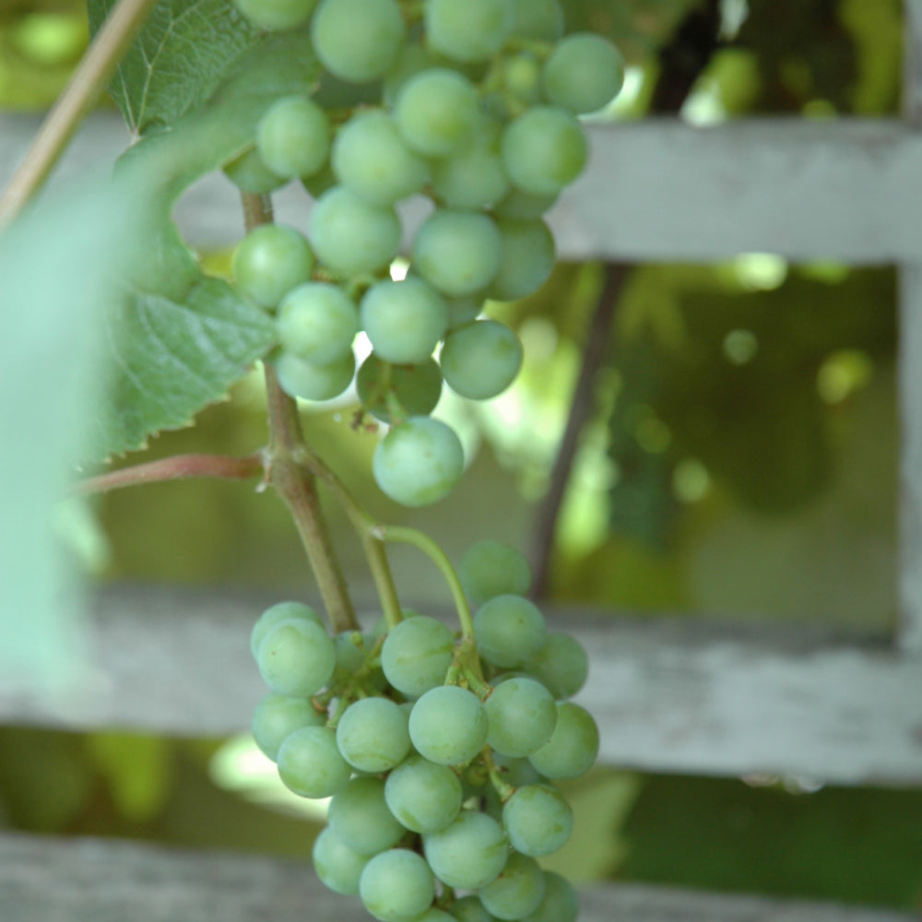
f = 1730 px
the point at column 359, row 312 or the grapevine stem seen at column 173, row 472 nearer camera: point at column 359, row 312
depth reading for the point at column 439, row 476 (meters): 0.28
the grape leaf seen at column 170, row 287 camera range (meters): 0.27
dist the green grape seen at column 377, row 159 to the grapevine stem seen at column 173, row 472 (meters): 0.09
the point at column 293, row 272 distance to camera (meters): 0.27
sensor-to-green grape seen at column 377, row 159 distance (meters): 0.25
